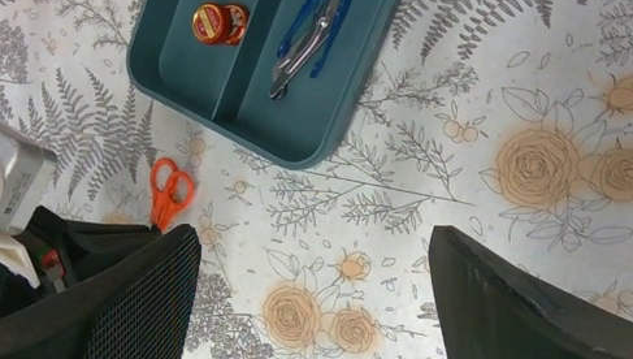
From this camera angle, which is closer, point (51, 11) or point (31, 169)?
point (31, 169)

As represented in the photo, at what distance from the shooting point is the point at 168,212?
390 mm

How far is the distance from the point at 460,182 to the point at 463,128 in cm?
3.0

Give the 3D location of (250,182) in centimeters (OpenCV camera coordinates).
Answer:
(-4.3, 0.2, 36.4)

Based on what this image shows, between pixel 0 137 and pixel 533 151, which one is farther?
pixel 533 151

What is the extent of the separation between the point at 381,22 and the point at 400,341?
180 millimetres

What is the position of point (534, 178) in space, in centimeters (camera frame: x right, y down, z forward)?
(11.4, 0.0, 29.3)

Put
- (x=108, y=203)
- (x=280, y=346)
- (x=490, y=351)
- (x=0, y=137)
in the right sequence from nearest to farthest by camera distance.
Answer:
(x=490, y=351), (x=0, y=137), (x=280, y=346), (x=108, y=203)

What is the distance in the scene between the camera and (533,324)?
0.081 meters

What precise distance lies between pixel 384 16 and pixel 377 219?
0.115m

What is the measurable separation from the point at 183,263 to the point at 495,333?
72 millimetres

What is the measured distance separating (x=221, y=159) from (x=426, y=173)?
0.449 feet

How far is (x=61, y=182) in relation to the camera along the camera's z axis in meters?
0.433

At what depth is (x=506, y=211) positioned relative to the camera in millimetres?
300

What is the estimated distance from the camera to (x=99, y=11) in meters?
0.410

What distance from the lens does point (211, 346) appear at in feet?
1.259

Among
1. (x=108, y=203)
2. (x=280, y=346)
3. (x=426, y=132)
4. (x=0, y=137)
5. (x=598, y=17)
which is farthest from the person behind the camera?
(x=108, y=203)

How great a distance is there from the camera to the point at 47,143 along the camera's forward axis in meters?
0.439

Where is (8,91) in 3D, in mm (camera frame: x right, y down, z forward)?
(-250, -71, 453)

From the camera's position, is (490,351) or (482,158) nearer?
(490,351)

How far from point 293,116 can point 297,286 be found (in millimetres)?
106

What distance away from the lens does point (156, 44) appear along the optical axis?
37.9 cm

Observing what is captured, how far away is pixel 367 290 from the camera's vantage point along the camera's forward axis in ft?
1.100
